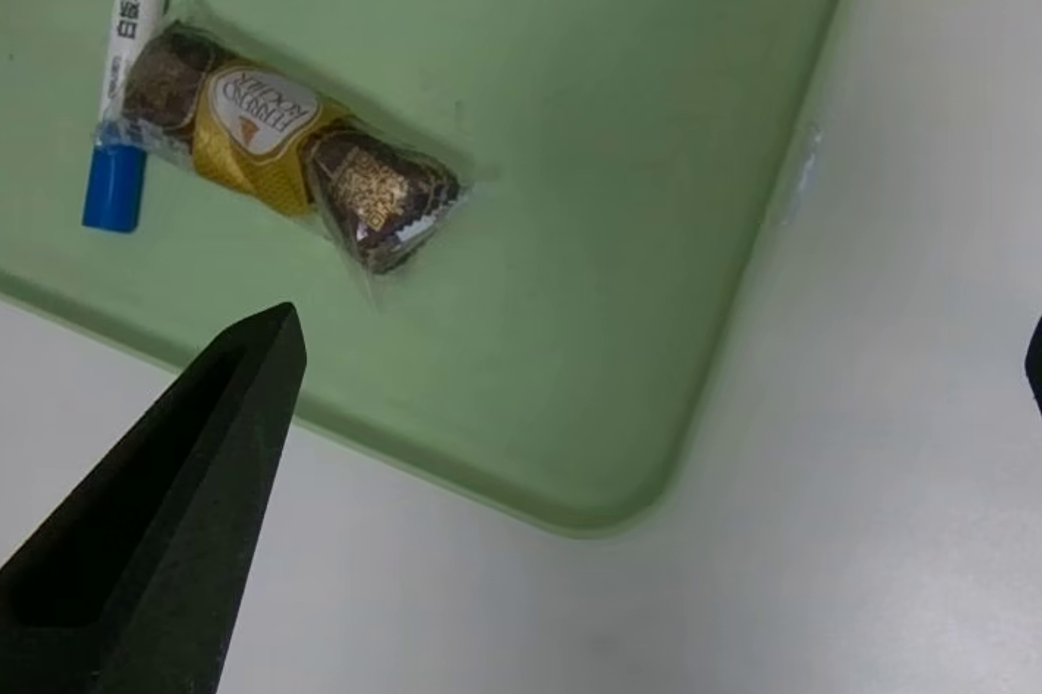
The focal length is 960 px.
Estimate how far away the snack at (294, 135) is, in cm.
29.9
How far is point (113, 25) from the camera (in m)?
0.326
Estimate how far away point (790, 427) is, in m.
0.286
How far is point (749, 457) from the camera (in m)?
0.289
